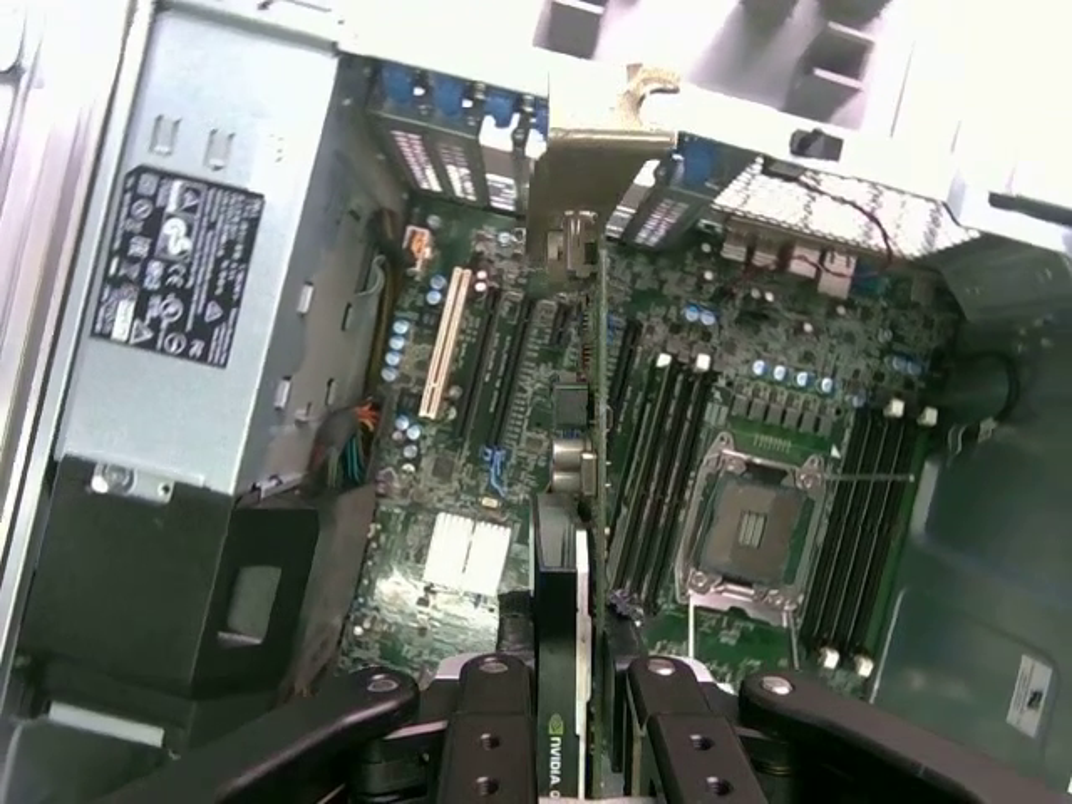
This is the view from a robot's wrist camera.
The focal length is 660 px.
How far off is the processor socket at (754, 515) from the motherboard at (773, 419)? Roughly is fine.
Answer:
roughly 6 cm
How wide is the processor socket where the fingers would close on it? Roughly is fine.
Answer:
8 cm, roughly.
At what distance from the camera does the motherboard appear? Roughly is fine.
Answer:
38 cm.
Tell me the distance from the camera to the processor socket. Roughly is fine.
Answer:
38 cm.
